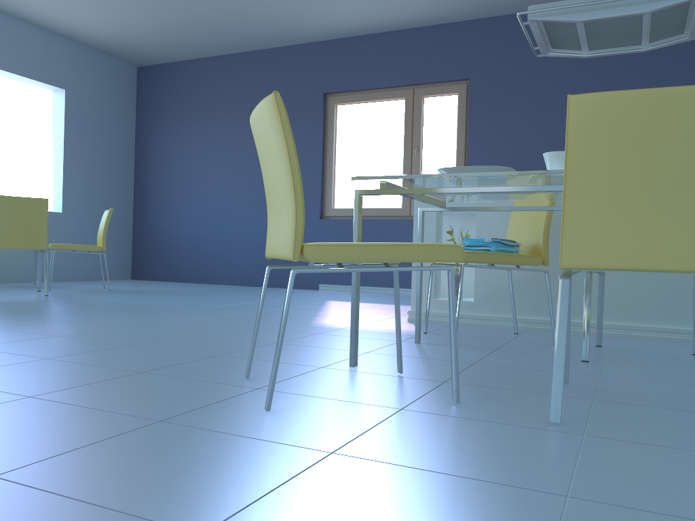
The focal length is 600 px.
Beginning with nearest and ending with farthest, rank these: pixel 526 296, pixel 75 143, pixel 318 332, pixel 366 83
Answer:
pixel 318 332 < pixel 526 296 < pixel 366 83 < pixel 75 143

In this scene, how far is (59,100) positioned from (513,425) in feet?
20.7

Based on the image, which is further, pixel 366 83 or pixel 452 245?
pixel 366 83

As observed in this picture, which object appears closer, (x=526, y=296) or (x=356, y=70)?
(x=526, y=296)

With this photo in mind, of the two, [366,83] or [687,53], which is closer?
[687,53]

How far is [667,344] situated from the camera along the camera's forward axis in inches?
104

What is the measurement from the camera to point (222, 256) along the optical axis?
6.52m

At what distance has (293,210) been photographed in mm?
1325

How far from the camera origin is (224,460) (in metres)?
1.00

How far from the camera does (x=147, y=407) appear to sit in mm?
1322

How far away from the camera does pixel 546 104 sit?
5.11 metres

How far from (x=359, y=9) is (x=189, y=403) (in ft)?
15.2

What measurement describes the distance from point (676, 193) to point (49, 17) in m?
6.01

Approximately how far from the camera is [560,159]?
1782 mm

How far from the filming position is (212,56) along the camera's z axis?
6601 mm

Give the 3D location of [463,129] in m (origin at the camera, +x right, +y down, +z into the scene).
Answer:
(1.05, -1.18, 5.45)

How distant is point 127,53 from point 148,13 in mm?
1258

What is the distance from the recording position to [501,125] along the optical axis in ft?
17.3

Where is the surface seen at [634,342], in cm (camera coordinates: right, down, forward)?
(127, 37, 267)

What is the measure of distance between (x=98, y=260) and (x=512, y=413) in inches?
242

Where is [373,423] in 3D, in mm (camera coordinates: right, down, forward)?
(54, 338, 1246)

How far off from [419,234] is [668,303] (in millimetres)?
1262

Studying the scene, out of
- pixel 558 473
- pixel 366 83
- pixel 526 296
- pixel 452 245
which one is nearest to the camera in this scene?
pixel 558 473
